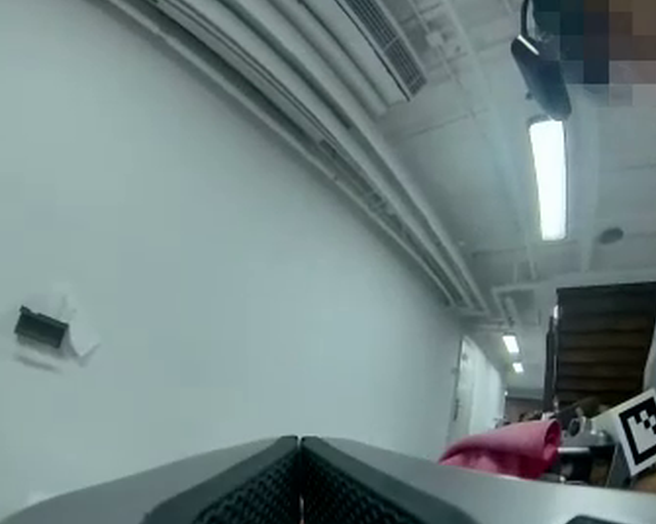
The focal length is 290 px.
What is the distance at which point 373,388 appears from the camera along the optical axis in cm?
218.6

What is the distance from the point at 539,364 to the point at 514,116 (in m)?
5.035

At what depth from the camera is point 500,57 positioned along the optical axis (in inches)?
54.14

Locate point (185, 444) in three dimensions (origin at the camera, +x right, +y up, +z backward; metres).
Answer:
(-0.608, -0.786, -1.042)

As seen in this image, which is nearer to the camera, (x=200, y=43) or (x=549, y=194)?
(x=200, y=43)

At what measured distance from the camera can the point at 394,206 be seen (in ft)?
6.928

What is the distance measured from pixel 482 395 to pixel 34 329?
5.794 m

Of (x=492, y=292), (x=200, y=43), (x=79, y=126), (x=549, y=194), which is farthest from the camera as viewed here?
(x=492, y=292)

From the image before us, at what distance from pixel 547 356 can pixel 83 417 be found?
5121 mm

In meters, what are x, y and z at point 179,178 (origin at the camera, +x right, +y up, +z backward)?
(-0.656, 0.385, -1.217)

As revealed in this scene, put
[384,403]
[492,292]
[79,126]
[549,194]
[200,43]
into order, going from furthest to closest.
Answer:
1. [492,292]
2. [384,403]
3. [549,194]
4. [200,43]
5. [79,126]

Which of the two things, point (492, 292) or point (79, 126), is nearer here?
point (79, 126)

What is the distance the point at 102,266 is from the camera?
3.043 feet

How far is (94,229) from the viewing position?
920mm

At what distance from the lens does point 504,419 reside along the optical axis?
4475mm

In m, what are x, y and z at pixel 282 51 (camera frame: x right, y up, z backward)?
(-0.203, 1.060, -1.328)

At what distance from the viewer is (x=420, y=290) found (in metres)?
3.016

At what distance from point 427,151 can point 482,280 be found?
186.7 cm

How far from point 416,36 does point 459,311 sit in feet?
10.505

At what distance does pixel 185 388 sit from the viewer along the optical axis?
3.603ft

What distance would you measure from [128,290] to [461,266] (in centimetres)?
261.7

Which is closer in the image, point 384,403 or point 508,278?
point 384,403

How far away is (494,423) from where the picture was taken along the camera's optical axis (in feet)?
16.279
